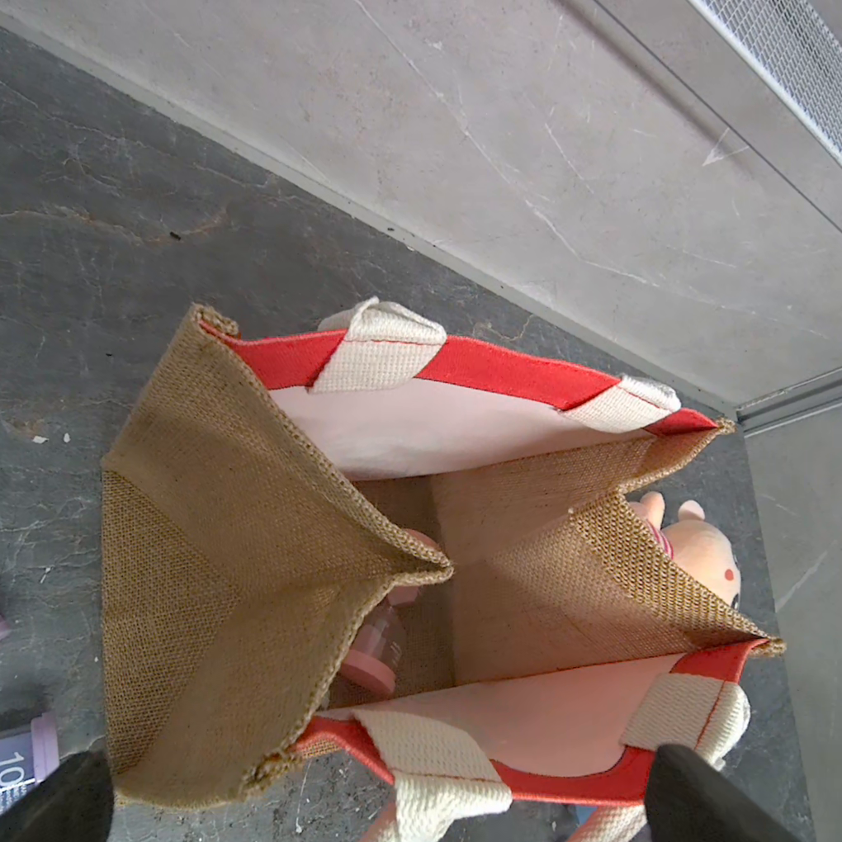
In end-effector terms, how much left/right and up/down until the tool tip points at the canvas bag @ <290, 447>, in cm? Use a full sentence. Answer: To center the canvas bag @ <290, 447> on the tool axis, the gripper moves 2.7 cm to the left and 1.7 cm up.
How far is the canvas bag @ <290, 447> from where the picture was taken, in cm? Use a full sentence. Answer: The camera depth at the canvas bag @ <290, 447> is 17.3 cm.
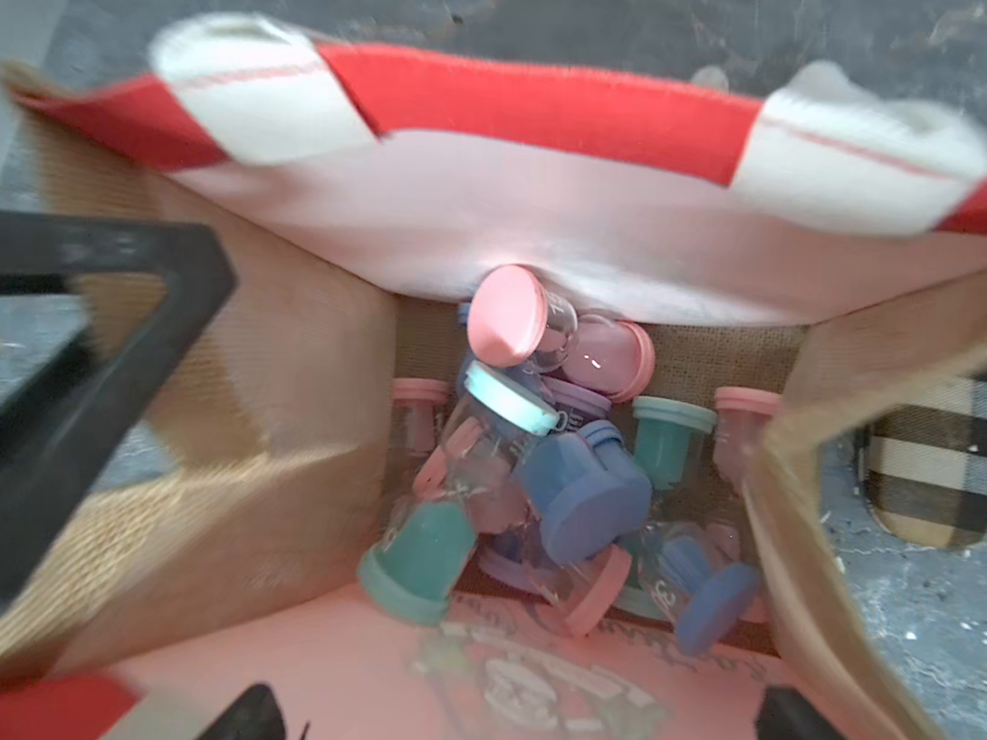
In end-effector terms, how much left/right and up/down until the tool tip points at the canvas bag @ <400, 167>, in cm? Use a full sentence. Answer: To center the canvas bag @ <400, 167> on the tool axis, the gripper moves 3.7 cm to the left and 6.0 cm up.
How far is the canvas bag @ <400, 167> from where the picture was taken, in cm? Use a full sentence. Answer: The camera depth at the canvas bag @ <400, 167> is 16.2 cm.
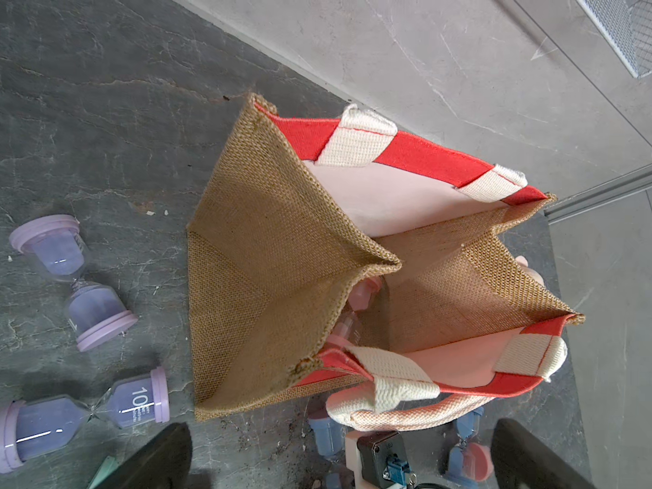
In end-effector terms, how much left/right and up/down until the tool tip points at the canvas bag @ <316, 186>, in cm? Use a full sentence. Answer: To center the canvas bag @ <316, 186> on the tool axis, the gripper moves 1.2 cm to the left and 5.1 cm up.
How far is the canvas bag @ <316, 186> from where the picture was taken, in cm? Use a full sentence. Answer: The camera depth at the canvas bag @ <316, 186> is 15.6 cm.
